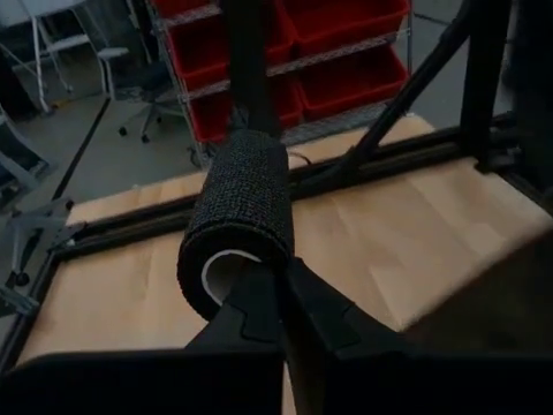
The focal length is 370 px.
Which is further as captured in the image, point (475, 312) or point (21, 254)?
point (21, 254)

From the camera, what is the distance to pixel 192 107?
1.89 meters

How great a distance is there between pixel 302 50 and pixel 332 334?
195.7 centimetres

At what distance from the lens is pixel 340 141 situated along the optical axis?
0.76 metres

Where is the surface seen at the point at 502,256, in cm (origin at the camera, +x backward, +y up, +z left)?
(-46.8, -6.0, -27.3)

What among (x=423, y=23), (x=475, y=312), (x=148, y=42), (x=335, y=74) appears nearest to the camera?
(x=475, y=312)

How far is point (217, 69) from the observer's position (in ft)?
5.91

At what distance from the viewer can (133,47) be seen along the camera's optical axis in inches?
116.72

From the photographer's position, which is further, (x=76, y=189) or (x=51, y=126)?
(x=51, y=126)

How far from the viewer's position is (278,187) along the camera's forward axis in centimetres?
12.5

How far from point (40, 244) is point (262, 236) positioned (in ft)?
7.87

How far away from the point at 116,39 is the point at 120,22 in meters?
0.15

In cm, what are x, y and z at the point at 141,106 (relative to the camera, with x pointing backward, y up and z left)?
(-381.7, 105.5, 142.2)

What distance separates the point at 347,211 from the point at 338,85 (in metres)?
1.61

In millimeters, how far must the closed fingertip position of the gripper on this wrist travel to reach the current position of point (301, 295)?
30

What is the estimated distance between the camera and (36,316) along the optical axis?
0.53 metres

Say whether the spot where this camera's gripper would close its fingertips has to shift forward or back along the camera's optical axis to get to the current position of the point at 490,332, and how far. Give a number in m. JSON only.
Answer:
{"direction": "forward", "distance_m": 0.284}

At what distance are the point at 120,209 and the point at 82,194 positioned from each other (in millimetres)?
2122

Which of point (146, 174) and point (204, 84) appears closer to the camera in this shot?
point (204, 84)

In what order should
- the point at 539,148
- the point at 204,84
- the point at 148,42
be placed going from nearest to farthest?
the point at 539,148 → the point at 204,84 → the point at 148,42

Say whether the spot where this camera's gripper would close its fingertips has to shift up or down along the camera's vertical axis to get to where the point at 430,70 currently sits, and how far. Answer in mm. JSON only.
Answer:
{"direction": "up", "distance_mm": 219}

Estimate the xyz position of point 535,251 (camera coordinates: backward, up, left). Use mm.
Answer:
(-466, -53, -309)

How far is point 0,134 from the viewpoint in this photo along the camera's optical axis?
5.340 ft

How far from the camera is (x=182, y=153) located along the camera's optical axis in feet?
9.02

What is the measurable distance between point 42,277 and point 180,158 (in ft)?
7.22

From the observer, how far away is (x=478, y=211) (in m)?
0.54

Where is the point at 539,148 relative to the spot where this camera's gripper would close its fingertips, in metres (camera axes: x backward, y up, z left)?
(-0.088, 0.050, -0.131)
